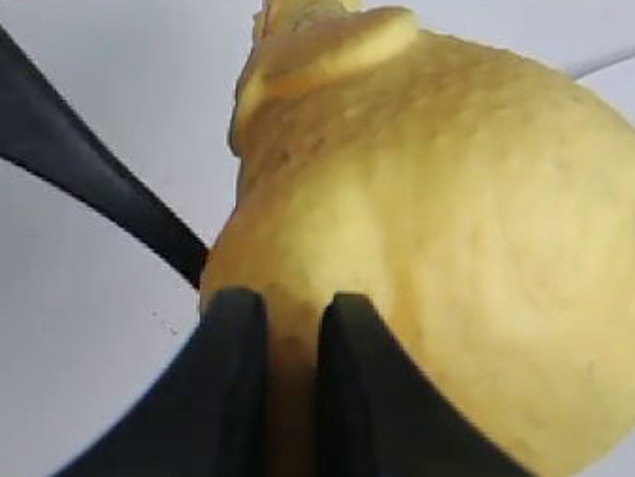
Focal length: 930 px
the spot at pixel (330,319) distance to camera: 10.8 cm
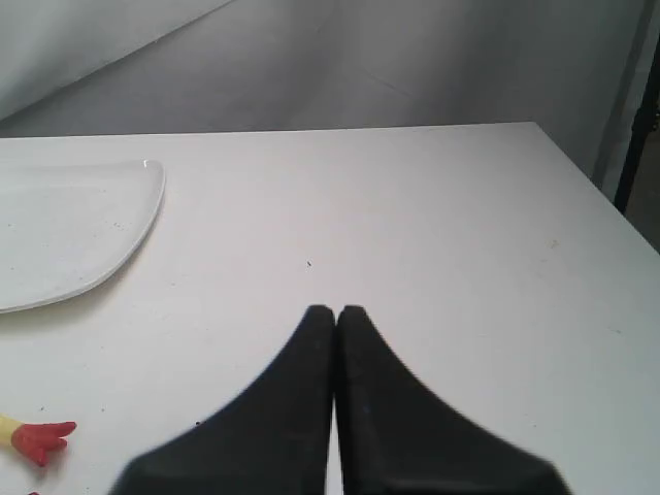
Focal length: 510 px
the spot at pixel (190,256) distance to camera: 43.9 cm
